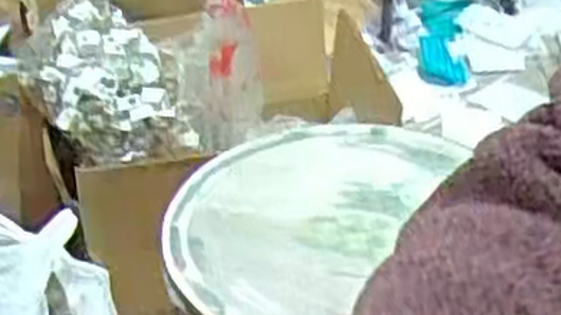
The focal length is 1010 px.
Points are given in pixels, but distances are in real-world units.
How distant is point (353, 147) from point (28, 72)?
20.47 inches

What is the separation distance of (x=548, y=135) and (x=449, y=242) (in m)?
0.05

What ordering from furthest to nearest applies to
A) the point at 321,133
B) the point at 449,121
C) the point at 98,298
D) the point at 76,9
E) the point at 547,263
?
1. the point at 449,121
2. the point at 76,9
3. the point at 98,298
4. the point at 321,133
5. the point at 547,263

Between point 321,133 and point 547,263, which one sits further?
point 321,133

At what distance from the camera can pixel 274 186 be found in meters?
0.83

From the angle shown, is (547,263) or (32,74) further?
(32,74)

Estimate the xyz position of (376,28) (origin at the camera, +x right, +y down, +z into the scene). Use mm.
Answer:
(181, -247, 1978)

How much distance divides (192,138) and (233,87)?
121 millimetres

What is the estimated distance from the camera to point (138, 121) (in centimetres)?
116.0

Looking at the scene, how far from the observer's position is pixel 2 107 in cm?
133.3

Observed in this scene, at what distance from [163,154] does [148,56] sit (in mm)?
128

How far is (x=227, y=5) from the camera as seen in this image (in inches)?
50.02

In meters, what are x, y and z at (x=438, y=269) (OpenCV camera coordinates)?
(0.044, 0.032, 0.289)

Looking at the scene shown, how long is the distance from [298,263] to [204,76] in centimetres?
60.9

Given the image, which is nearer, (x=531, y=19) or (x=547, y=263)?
(x=547, y=263)

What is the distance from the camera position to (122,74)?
118.1 centimetres

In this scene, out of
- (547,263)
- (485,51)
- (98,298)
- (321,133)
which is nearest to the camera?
(547,263)

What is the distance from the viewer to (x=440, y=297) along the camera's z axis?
0.28 meters

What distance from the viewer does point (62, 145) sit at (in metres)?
1.16

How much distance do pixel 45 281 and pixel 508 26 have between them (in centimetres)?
125.4

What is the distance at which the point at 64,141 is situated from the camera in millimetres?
1154

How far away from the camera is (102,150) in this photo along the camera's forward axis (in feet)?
3.79

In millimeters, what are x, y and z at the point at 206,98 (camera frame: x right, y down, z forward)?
(-100, -79, 1360)
